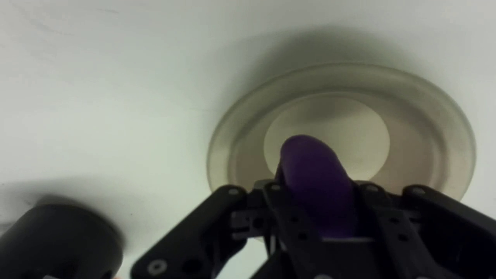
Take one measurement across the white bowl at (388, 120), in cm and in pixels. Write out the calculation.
Real size ≈ 13.2 cm
Edges: (219, 124), (473, 134)
Size in the image = √((473 − 219)² + (134 − 124)²) = 254 px
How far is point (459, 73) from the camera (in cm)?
17.1
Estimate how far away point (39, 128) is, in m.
0.234
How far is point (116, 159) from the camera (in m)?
0.243
